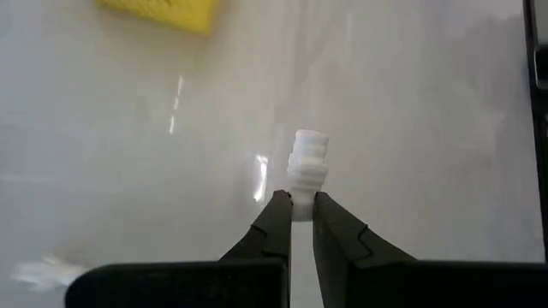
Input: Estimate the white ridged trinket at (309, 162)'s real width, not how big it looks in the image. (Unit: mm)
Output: 15 mm
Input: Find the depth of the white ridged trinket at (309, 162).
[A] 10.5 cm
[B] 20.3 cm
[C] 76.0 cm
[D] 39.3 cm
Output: [A] 10.5 cm
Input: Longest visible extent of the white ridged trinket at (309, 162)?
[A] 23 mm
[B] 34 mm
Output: [B] 34 mm
